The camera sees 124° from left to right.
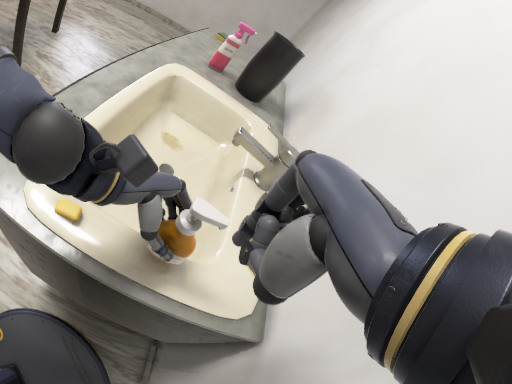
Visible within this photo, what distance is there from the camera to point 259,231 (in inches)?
5.92

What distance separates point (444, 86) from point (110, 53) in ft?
8.31

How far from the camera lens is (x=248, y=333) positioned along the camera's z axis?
38.6 cm

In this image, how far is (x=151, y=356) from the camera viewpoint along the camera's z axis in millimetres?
793

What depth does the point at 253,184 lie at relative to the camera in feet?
2.05

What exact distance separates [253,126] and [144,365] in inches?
44.62

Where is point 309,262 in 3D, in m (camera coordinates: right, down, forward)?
(0.023, 0.030, 0.096)

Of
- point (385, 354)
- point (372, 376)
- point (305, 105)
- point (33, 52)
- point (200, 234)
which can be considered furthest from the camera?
point (33, 52)

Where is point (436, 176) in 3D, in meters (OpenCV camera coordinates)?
(0.267, -0.023, 0.277)

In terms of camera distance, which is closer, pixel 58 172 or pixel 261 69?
pixel 58 172

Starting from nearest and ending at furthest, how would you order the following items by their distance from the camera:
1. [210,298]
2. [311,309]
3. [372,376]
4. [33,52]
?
1. [372,376]
2. [311,309]
3. [210,298]
4. [33,52]

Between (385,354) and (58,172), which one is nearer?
(385,354)

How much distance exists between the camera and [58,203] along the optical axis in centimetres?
27.1

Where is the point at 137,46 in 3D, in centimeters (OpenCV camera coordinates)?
(-131.8, -161.8, 204.3)

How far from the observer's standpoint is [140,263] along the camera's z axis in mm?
332

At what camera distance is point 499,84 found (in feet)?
0.68

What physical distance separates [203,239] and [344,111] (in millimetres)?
517

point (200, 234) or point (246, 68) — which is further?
point (246, 68)

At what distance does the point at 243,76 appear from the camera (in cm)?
86.4

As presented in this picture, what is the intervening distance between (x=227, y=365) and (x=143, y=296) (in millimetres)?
273

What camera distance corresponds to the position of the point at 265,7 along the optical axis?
2.62m

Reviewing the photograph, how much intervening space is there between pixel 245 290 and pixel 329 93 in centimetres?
70.3

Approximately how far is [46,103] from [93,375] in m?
0.85
